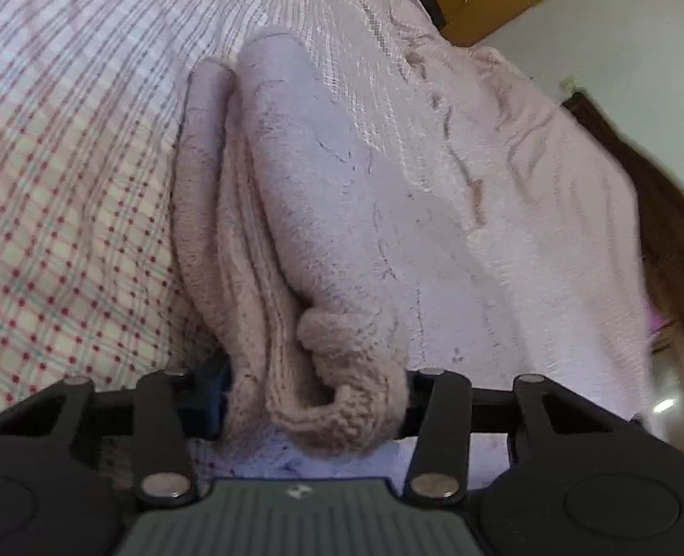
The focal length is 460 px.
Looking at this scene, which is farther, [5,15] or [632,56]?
[632,56]

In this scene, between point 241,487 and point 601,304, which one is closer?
point 241,487

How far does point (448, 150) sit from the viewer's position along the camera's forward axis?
2.467 ft

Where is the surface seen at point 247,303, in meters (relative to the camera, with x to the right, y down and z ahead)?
(-0.028, 0.008, 0.133)

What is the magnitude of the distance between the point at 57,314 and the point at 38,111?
0.069 metres

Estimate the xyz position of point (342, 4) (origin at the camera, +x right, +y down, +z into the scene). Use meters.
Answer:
(0.008, -0.447, 0.658)

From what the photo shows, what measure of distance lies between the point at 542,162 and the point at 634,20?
1770mm

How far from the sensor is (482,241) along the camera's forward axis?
0.561 metres

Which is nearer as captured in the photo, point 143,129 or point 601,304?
point 143,129

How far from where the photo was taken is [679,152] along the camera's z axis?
1561 mm

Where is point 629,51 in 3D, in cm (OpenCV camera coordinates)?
(161.4, -117.9, 191.4)

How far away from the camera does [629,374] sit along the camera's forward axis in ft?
2.932

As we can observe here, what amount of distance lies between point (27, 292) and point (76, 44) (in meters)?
0.106

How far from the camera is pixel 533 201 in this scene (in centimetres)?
112.2

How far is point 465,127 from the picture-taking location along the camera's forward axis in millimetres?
884

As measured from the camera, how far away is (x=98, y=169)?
5.29 inches

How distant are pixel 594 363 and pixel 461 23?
270.4cm

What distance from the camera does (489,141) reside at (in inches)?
42.71

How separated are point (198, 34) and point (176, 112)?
8.6cm

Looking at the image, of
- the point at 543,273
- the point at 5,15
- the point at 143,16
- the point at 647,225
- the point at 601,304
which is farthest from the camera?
the point at 647,225

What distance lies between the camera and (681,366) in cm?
119.1

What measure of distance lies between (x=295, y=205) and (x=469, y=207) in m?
0.487

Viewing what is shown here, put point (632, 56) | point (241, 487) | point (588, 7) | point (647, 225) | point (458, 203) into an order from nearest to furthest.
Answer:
point (241, 487) < point (458, 203) < point (647, 225) < point (632, 56) < point (588, 7)
